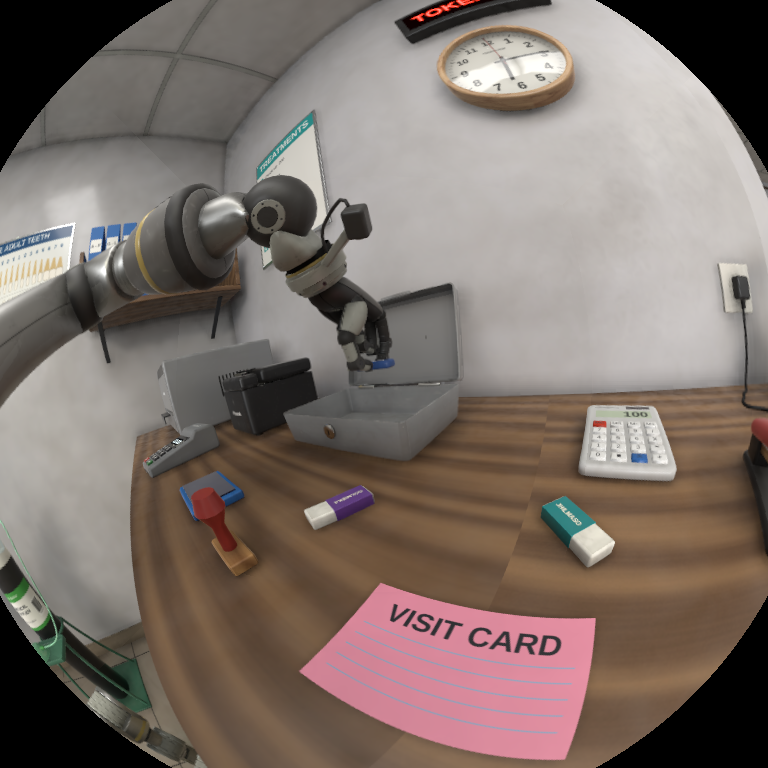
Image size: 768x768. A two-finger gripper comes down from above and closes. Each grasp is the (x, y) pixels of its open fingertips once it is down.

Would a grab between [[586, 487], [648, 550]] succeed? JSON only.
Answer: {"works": false, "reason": "misses"}

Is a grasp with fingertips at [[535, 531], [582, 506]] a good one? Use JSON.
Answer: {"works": true}

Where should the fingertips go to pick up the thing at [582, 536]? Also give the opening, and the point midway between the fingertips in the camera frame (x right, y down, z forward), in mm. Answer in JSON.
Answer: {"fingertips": [[548, 546], [597, 520]], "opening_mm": 44, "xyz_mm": [126, 99, 123]}

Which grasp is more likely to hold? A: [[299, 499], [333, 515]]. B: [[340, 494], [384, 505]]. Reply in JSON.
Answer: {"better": "B", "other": "finger_hits_object"}

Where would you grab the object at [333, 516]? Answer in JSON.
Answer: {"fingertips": [[301, 528], [379, 494]]}

